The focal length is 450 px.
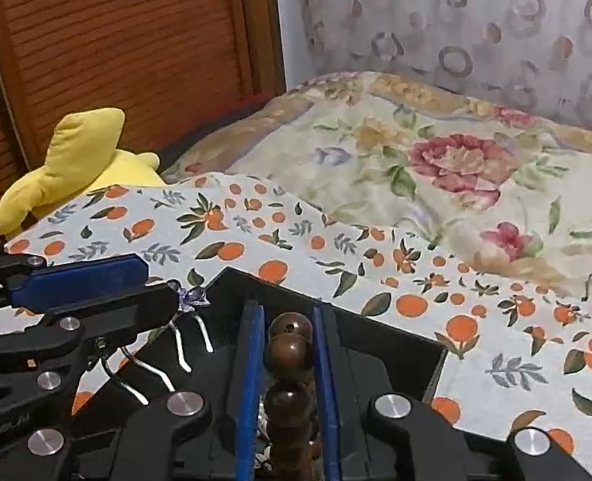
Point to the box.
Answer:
(386,358)

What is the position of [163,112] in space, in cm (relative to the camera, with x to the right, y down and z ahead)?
(-33.2, -31.6, 106.1)

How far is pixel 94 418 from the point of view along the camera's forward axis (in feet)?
0.608

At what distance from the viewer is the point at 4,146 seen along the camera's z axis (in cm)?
75.8

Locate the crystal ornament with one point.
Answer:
[194, 295]

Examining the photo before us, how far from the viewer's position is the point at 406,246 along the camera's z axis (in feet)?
2.347

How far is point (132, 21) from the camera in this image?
888mm

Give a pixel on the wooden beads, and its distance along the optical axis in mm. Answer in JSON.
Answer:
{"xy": [291, 402], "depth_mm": 118}

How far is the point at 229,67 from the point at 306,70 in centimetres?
114.8

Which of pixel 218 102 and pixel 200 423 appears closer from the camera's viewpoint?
pixel 200 423

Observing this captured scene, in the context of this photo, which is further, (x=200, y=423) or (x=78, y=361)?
(x=78, y=361)

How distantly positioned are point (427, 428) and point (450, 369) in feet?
0.630

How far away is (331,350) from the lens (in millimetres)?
100

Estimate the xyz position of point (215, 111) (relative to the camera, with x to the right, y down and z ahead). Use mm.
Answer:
(-227, -360, 1222)

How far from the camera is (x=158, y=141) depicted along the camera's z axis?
3.532 ft

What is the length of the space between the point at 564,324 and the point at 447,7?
163.6cm

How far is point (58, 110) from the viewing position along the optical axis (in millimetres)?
805

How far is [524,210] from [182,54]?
2.901 feet

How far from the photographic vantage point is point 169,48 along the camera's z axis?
3.310 ft

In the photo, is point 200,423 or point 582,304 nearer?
point 200,423
